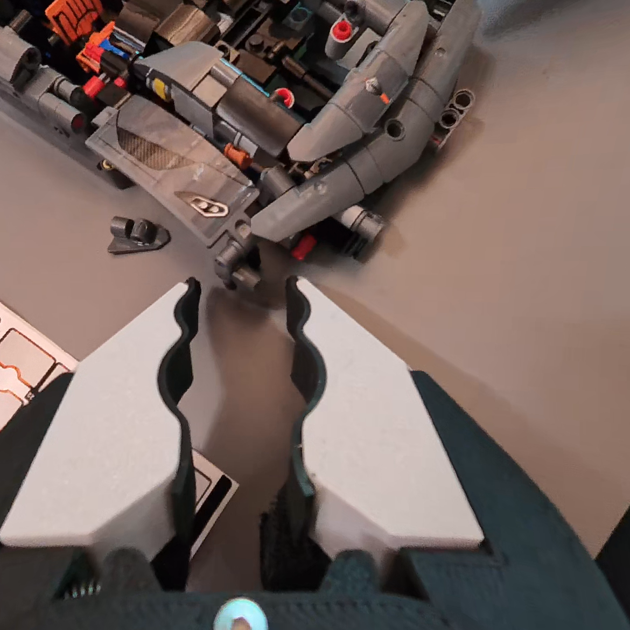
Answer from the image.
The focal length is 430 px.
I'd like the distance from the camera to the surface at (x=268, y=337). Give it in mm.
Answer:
155 millimetres
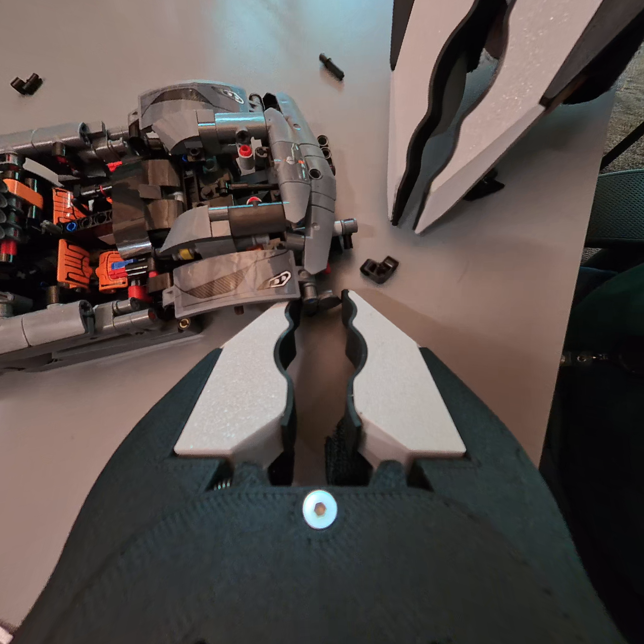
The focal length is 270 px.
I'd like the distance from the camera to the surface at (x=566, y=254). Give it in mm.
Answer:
149 millimetres
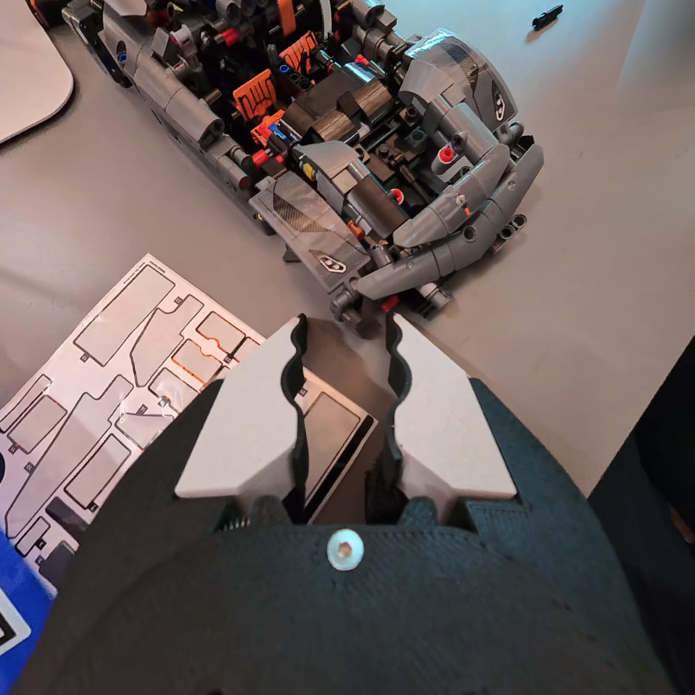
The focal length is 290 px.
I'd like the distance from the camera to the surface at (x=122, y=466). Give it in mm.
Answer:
140 millimetres
